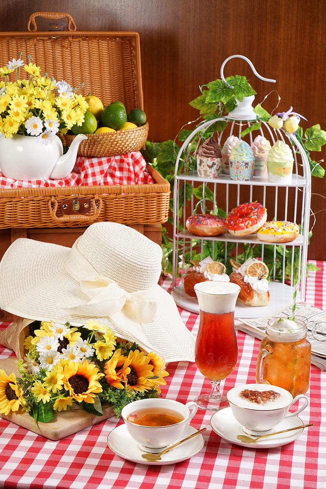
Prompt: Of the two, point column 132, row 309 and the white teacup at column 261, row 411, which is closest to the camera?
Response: The white teacup at column 261, row 411

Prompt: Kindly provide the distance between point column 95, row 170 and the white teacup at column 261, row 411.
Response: 3.3 feet

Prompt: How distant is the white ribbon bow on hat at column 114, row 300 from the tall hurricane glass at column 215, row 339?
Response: 0.6 feet

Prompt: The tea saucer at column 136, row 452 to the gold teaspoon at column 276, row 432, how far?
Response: 0.7 feet

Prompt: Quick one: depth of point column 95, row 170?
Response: 6.8 feet

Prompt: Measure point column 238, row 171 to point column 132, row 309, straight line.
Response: 1.9 feet

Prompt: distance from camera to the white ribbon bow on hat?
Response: 4.6 feet

